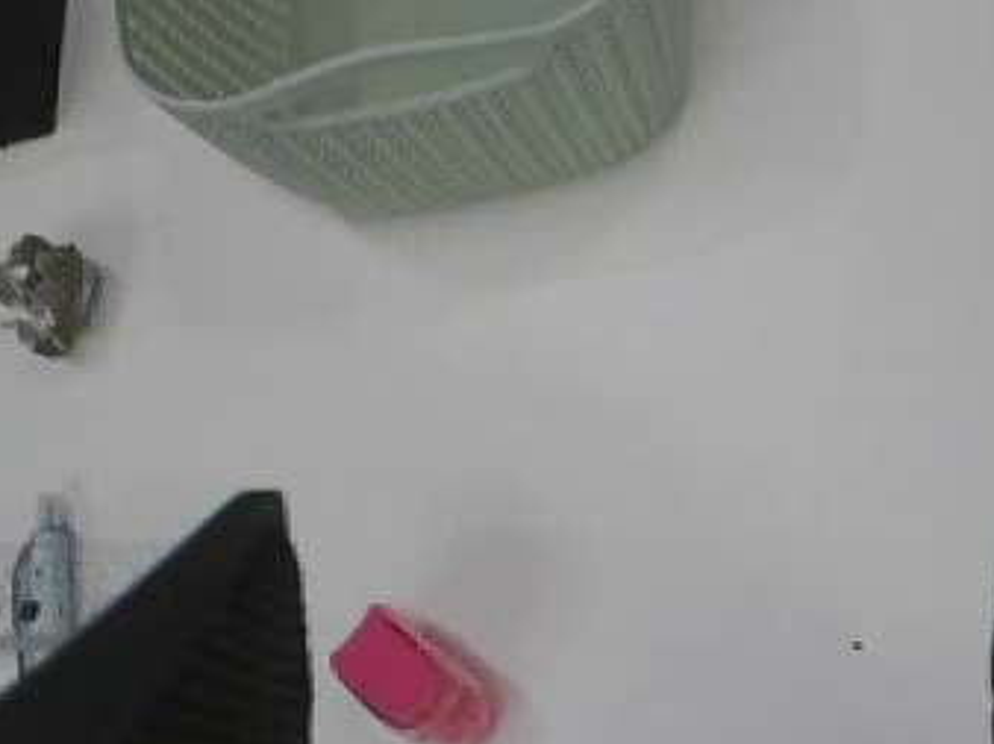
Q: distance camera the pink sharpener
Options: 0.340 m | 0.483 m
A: 0.340 m
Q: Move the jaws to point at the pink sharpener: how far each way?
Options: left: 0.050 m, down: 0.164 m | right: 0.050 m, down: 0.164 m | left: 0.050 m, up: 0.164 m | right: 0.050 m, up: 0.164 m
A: left: 0.050 m, down: 0.164 m
